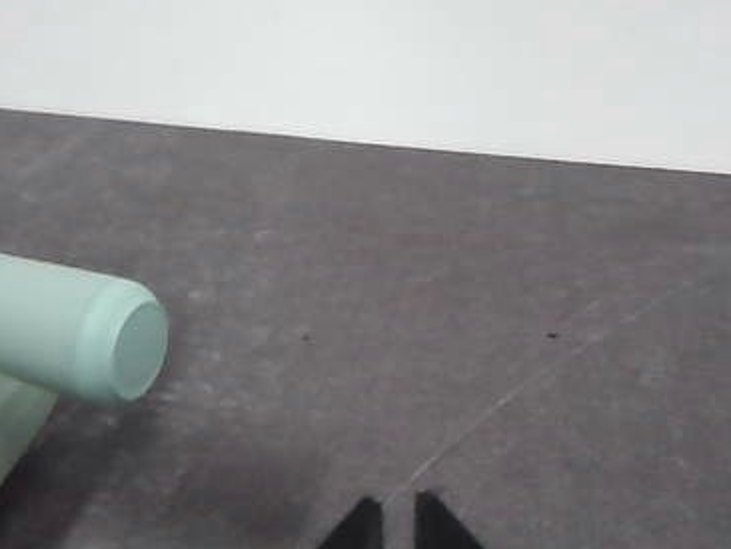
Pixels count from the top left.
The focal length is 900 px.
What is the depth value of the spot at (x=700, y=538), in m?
0.330 meters
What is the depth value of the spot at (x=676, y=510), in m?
0.344 meters
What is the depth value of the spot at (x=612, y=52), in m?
0.685 meters
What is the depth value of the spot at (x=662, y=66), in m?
0.686 meters
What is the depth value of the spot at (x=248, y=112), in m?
0.734 meters
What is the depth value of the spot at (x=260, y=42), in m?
0.709 meters
